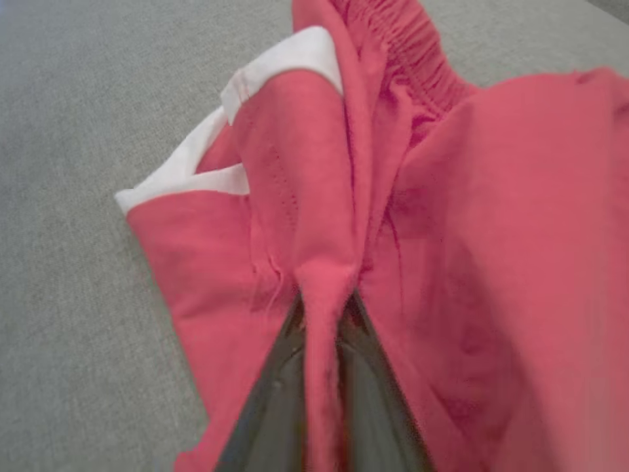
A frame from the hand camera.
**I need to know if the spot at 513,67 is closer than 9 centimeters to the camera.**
no

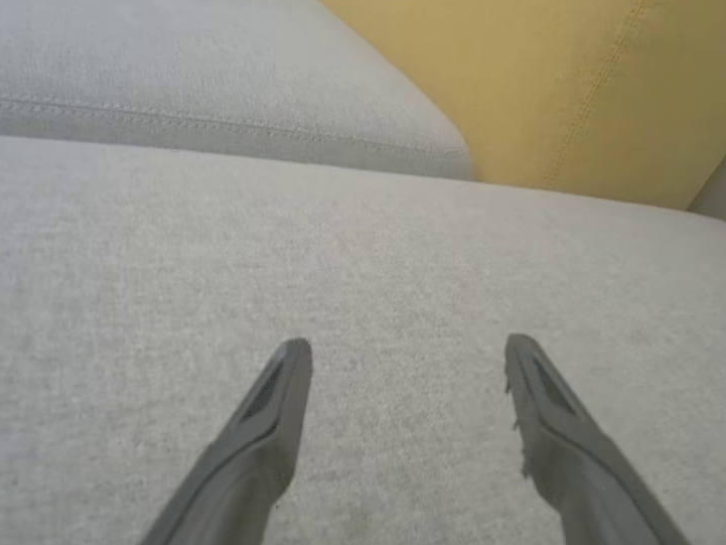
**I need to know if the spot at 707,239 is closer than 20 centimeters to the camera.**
no

